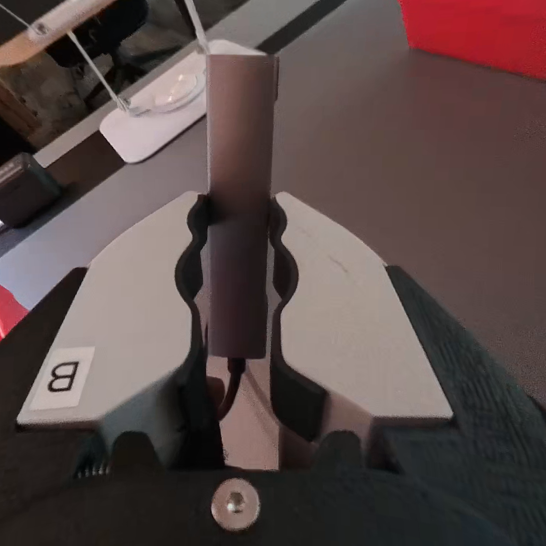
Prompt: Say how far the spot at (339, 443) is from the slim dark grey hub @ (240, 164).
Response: 3.7 inches

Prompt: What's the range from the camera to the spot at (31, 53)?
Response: 14.5 inches

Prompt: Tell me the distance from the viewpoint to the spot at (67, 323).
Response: 3.3 inches

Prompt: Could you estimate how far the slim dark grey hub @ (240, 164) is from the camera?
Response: 5.2 inches

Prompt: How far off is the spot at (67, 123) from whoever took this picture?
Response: 88.4 inches

